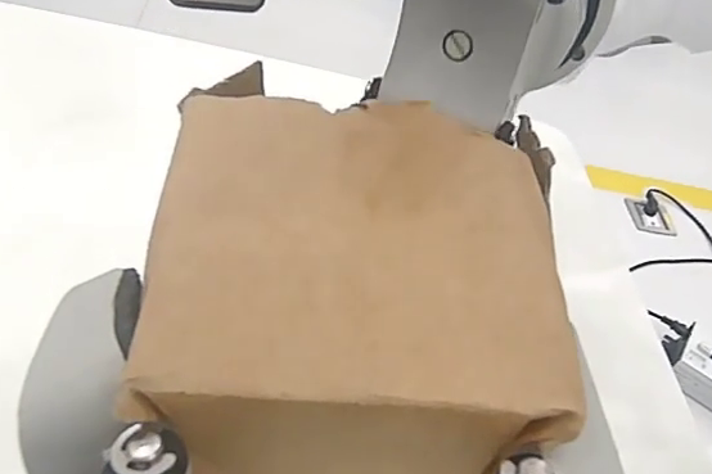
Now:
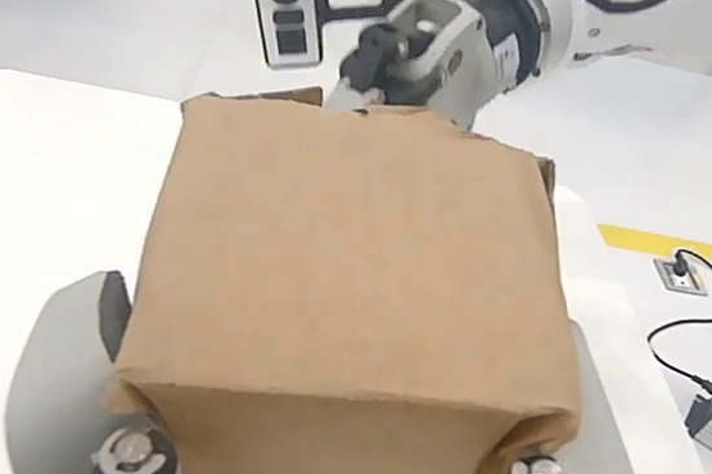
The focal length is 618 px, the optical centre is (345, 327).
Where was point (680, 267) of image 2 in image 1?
[651, 207]
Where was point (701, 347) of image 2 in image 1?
[670, 287]
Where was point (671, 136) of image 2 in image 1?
[643, 72]
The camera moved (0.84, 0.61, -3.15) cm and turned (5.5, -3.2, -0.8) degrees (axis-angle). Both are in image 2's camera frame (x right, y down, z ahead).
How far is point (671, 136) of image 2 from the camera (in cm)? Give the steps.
Match in image 1: (643, 72)
Lens distortion: too large to triangulate
Depth by eye ≈ 227.3 cm
